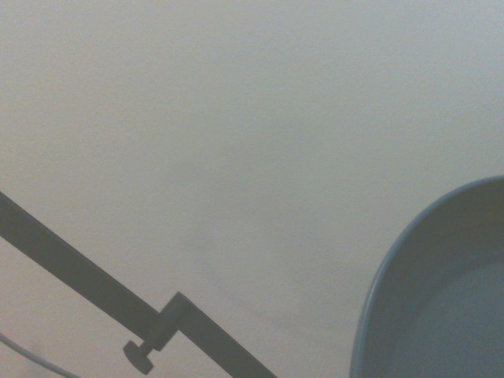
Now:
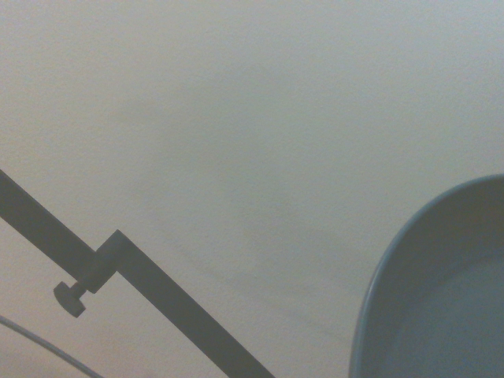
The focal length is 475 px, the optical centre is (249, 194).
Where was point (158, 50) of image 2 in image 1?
[200, 111]
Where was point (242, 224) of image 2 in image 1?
[283, 266]
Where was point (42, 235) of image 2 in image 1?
[112, 304]
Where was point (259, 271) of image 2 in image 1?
[301, 309]
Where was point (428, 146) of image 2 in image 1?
[456, 182]
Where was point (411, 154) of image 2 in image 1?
[441, 190]
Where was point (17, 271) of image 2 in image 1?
[82, 323]
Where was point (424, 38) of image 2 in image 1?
[450, 79]
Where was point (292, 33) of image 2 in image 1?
[324, 84]
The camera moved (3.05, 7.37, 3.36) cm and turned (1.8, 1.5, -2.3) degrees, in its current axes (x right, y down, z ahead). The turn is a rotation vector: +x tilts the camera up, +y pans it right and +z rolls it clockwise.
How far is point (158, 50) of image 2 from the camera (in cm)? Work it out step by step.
In image 1: (200, 111)
Lens distortion: small
Without the rotation = (200, 111) rotated by (-1.8, -1.5, 2.3) degrees = (191, 124)
Parallax in y = 124 − 50 = 74 px
Pixels from centre = 124 − 194 = -70 px
Depth = (focal length × move down − pixels from centre × move ahead) / parallax = (475 × 7.37 − (-70) × 3.36) / 74 = (3500.75 − (-235.2)) / 74 = 3735.95 / 74 = 50.5 cm
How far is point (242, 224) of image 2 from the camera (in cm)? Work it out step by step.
In image 1: (283, 266)
Lens distortion: small
Without the rotation = (283, 266) rotated by (-1.8, -1.5, 2.3) degrees = (267, 282)
Parallax in y = 282 − 224 = 58 px
Pixels from centre = 282 − 194 = 88 px
Depth = (focal length × move down − pixels from centre × move ahead) / parallax = (475 × 7.37 − 88 × 3.36) / 58 = (3500.75 − 295.68) / 58 = 3205.07 / 58 = 55.3 cm
